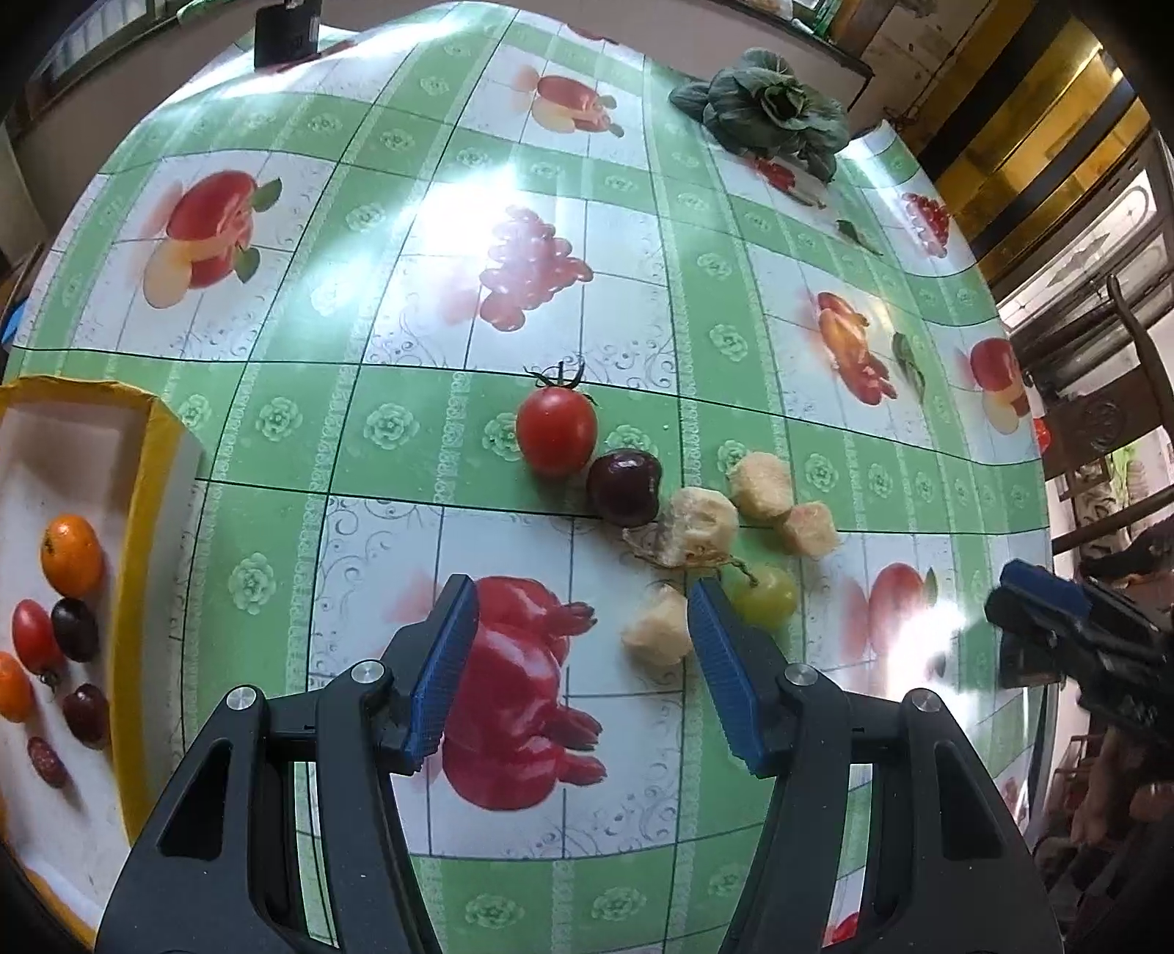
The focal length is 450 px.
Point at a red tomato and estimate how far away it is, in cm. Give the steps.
Location: (555, 430)
Opposite edges: (514, 428), (595, 414)
Size in pixels = sqrt((595 - 514)**2 + (428 - 414)**2) = 82 px
Real size ~ 3.0 cm
Distance = focal length * real size / size in pixels = 450 * 3.0 / 82 = 16.5 cm
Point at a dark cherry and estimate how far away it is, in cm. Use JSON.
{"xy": [624, 487], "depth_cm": 16.0}
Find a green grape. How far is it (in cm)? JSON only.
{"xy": [767, 596], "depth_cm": 15.8}
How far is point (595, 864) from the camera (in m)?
0.128
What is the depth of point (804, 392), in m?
0.226
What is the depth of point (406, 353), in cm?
18.1
